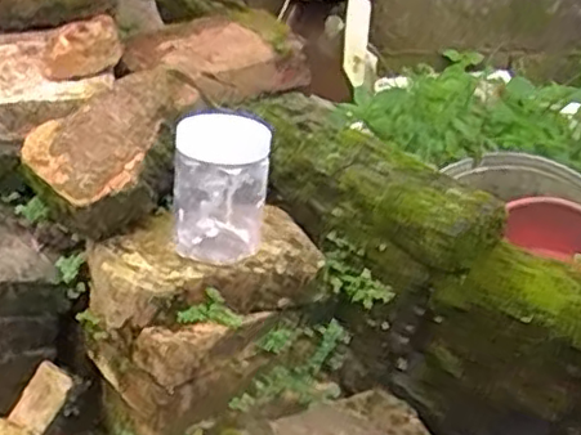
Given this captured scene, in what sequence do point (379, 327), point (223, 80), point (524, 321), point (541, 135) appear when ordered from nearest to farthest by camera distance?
point (524, 321) → point (379, 327) → point (223, 80) → point (541, 135)

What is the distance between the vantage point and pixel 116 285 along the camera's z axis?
0.708 metres

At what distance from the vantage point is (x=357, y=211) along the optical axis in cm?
81.2

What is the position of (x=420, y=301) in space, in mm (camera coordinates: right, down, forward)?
(132, 86, 792)

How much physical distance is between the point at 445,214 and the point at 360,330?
0.161 m

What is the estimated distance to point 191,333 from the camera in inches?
28.73

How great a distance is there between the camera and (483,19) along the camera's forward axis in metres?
1.980

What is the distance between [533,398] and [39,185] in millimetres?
542

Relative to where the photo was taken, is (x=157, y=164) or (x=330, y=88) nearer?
(x=157, y=164)

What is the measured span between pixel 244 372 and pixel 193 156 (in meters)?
0.218

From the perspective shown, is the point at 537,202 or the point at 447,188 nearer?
the point at 447,188

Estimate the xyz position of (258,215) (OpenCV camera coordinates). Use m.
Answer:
(-0.034, -0.002, 0.824)

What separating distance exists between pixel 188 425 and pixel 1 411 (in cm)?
24.7

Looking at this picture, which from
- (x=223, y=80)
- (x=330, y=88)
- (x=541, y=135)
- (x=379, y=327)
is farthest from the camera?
(x=330, y=88)

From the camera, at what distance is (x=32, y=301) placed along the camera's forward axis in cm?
80.6

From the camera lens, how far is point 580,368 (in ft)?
2.395

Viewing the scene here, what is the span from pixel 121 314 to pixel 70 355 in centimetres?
16.7

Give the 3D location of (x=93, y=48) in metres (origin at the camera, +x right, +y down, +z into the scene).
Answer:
(-0.232, -0.200, 0.935)

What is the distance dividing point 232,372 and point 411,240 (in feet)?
0.715

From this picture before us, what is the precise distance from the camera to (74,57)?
931 mm

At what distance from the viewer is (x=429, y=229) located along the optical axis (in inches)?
29.87

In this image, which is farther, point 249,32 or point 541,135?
point 541,135

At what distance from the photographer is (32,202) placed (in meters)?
0.870
